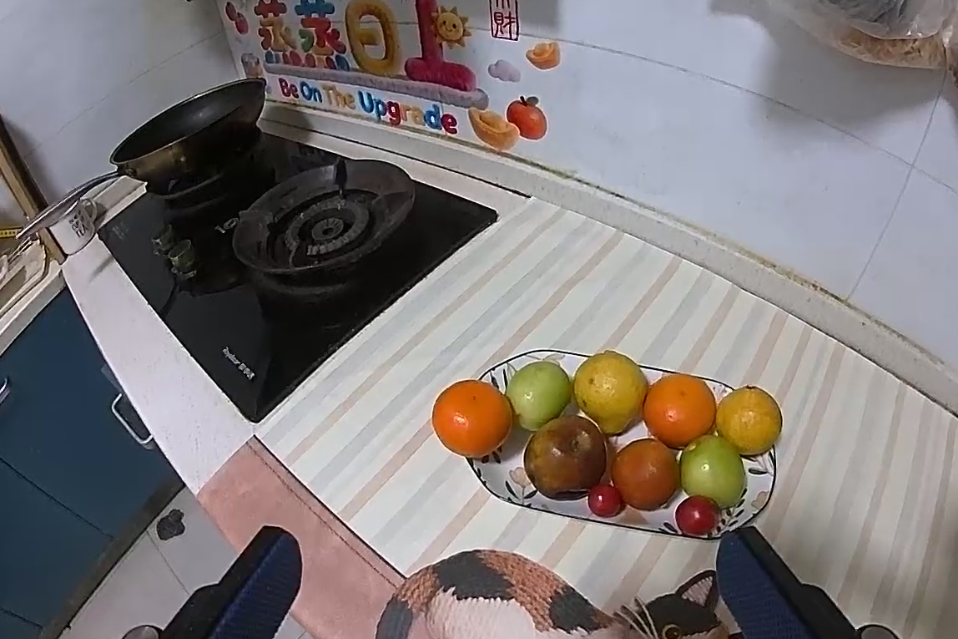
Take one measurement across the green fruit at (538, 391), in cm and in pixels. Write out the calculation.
Physical size ≈ 5.3 cm
Endpoints: (513, 409), (566, 374)
Apparent size = √((566 - 513)² + (409 - 374)²) = 64 px
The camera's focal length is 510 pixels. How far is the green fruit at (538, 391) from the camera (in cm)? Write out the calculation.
Depth = focal length × physical size / apparent size = 510 × 5.3 / 64 = 42.2 cm
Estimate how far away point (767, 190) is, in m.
0.464
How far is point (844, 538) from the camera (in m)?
0.376
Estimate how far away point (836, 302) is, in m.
0.487
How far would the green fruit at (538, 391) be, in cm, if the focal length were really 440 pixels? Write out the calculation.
Depth = focal length × physical size / apparent size = 440 × 5.3 / 64 = 36.4 cm
